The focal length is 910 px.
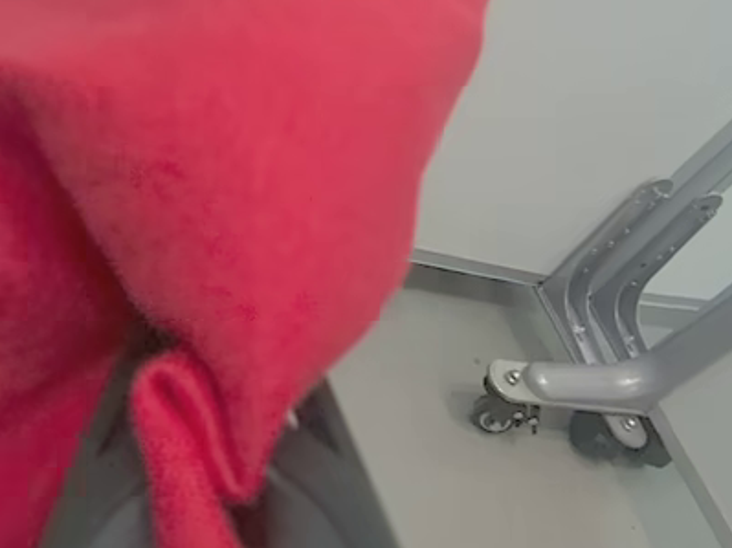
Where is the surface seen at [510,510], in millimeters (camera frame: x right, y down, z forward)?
(125, 212, 854)

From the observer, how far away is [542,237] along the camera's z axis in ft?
3.153

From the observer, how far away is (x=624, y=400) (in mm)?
917

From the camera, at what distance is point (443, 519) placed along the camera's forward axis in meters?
0.809

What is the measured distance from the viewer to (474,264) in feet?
3.185

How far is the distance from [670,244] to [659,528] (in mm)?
276

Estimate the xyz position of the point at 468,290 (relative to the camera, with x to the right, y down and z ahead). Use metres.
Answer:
(0.108, 0.018, 1.027)

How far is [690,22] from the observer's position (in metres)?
0.788

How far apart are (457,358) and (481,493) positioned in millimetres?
155

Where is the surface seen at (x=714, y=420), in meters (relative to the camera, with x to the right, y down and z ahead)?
(0.300, 0.128, 0.864)

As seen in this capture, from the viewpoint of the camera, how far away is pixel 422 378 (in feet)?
3.000

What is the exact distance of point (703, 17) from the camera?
2.590 feet

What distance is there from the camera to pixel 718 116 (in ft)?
2.925

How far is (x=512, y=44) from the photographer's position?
751mm
